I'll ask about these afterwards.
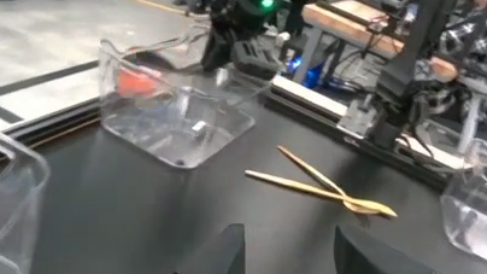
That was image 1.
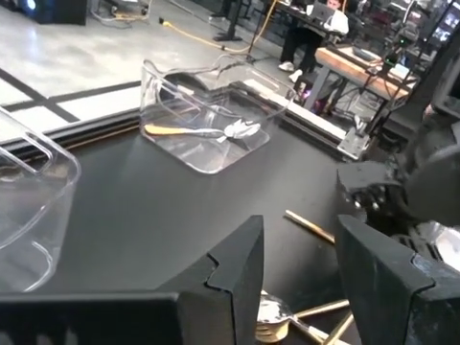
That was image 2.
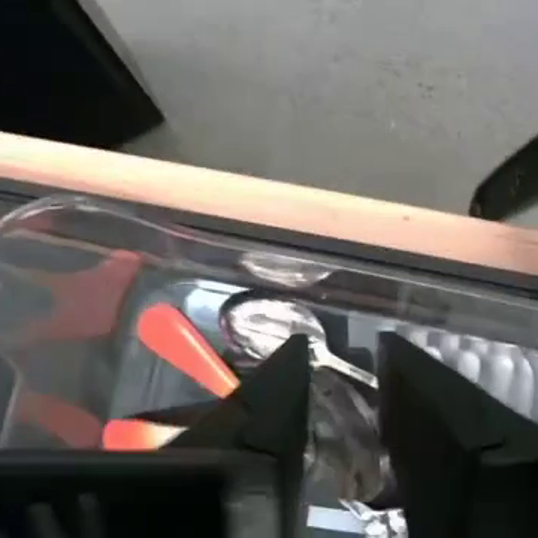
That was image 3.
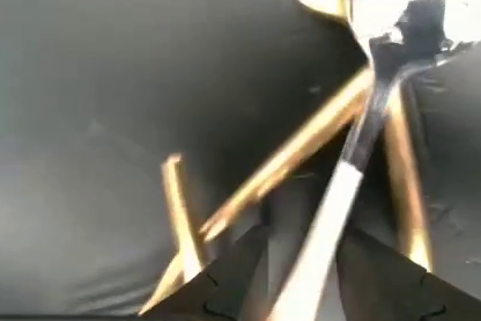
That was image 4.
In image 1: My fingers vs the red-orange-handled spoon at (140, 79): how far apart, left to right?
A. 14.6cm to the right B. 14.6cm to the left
B
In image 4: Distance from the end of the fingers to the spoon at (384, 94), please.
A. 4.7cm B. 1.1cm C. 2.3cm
A
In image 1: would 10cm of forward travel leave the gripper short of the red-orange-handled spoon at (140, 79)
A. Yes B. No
A
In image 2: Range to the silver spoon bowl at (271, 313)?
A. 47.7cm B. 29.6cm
B
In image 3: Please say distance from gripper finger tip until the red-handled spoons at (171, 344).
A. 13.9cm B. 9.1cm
A
